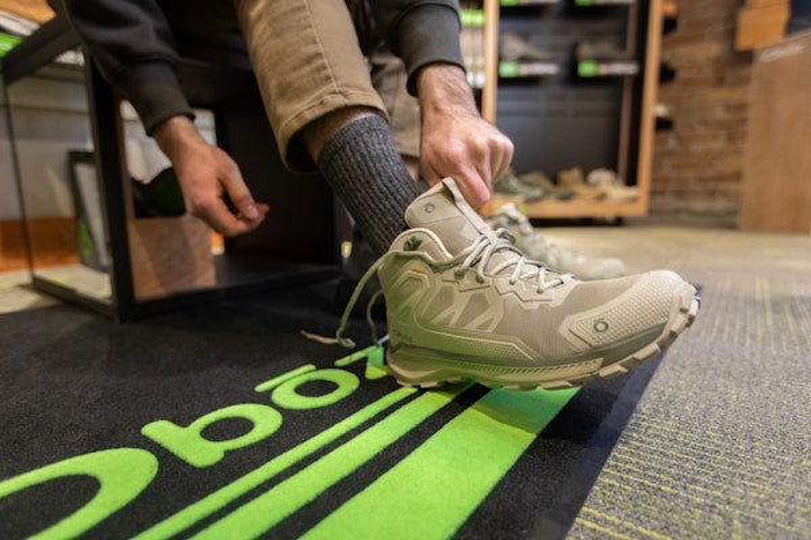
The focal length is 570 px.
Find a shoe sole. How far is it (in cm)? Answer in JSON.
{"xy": [546, 374], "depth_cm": 49.7}
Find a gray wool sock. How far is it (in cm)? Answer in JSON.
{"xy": [369, 178], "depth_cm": 59.3}
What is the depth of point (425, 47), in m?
0.668
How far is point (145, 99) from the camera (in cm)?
68.8
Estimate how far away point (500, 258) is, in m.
0.541
